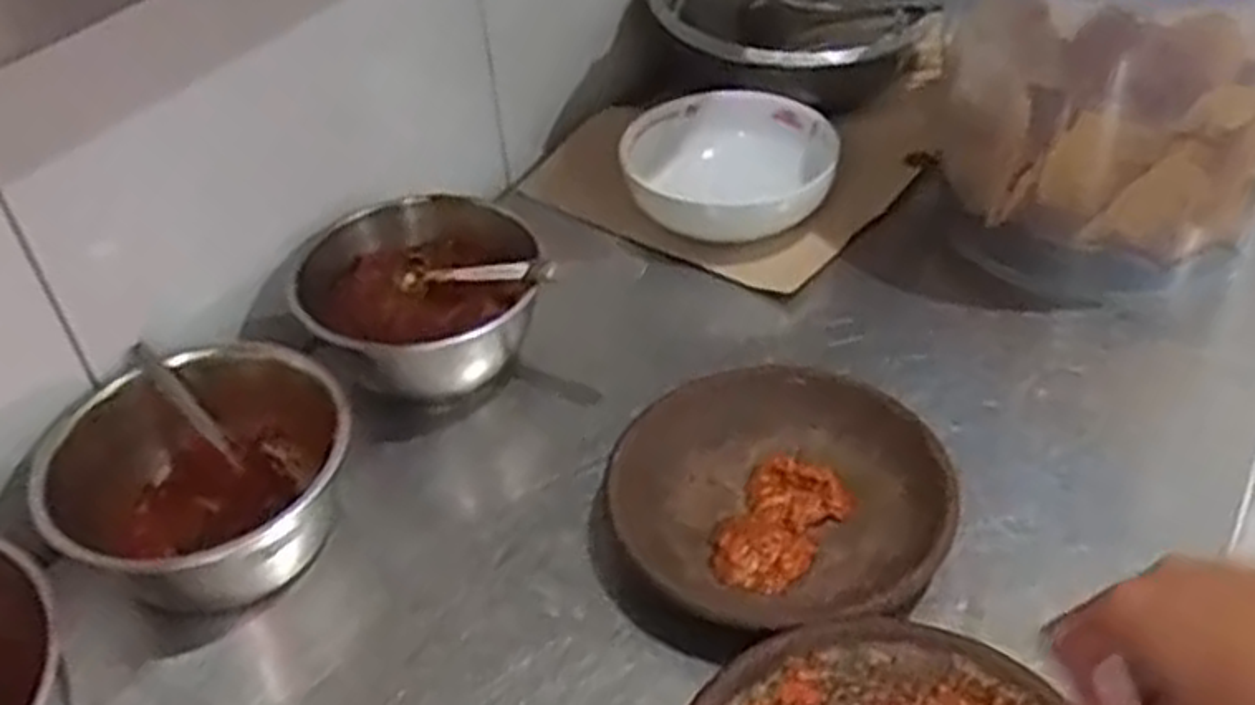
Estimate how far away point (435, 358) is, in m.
0.716
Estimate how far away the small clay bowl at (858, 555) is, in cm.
65.1
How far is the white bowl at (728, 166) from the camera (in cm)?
89.3
